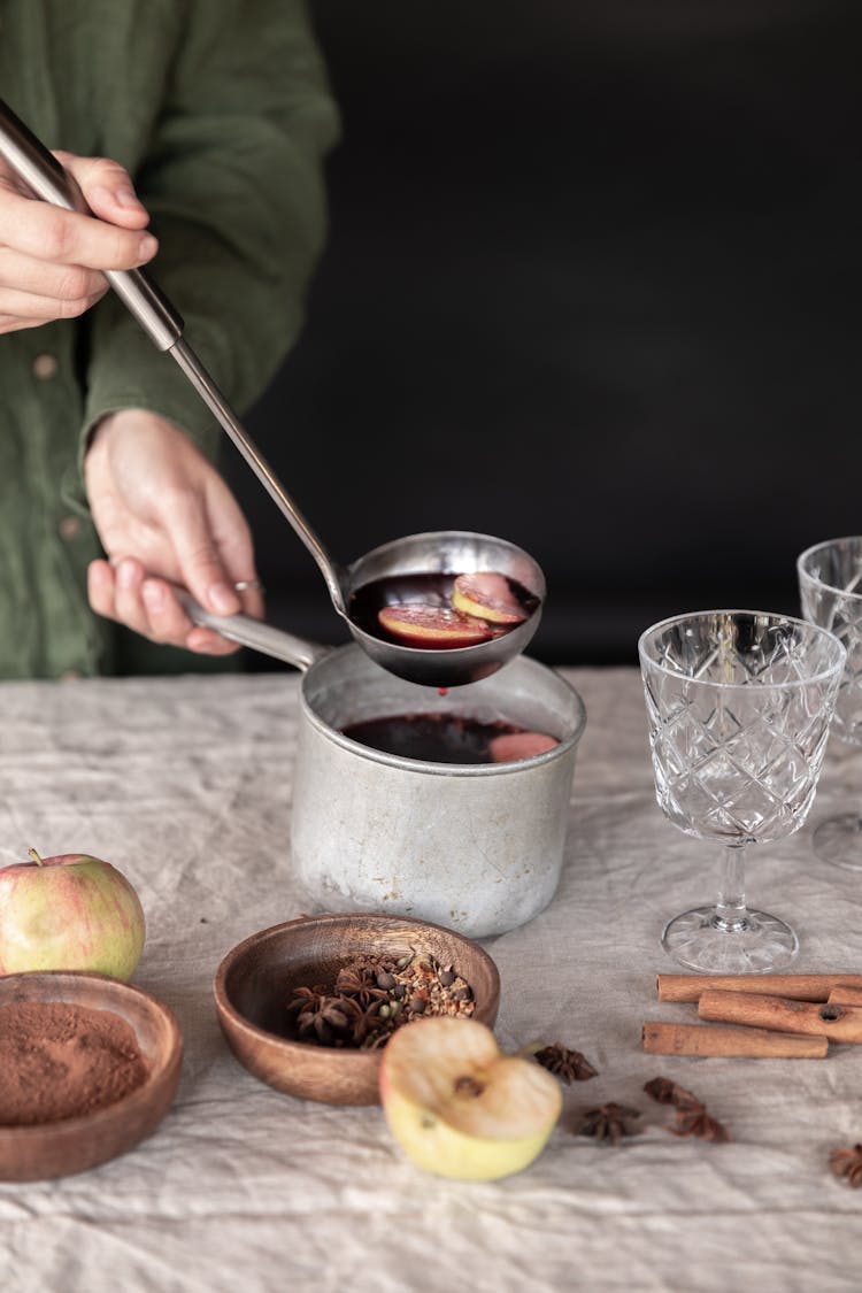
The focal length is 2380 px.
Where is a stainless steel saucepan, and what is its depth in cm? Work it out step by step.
Position in the image: (424, 805)
Edge pixels: (207, 622), (560, 870)
Size in pixels = √((560 − 207)² + (870 − 622)²) = 431 px
Actual size ≈ 18.9 cm
Distance from the camera = focal length × actual size / size in pixels = 2380 × 18.9 / 431 = 104.4 cm
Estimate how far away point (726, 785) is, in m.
1.03
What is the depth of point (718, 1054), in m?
0.98
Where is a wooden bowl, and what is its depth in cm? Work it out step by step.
Position in the image: (318, 962)
Edge pixels: (222, 1030), (478, 947)
Size in pixels = √((478 − 222)² + (1030 − 947)²) = 269 px
Actual size ≈ 11.0 cm
Distance from the camera = focal length × actual size / size in pixels = 2380 × 11.0 / 269 = 97.3 cm
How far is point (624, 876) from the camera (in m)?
1.12
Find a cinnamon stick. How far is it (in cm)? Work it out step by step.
Position in the image: (730, 1043)
Edge pixels: (643, 1036), (828, 1047)
Size in pixels = √((828 − 643)² + (1047 − 1036)²) = 185 px
Actual size ≈ 7.6 cm
Distance from the camera = focal length × actual size / size in pixels = 2380 × 7.6 / 185 = 97.8 cm
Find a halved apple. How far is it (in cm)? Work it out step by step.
Position in the image: (466, 1099)
Edge pixels: (384, 1051), (543, 1147)
Size in pixels = √((543 − 384)² + (1147 − 1051)²) = 186 px
Actual size ≈ 7.0 cm
Distance from the camera = focal length × actual size / size in pixels = 2380 × 7.0 / 186 = 89.6 cm
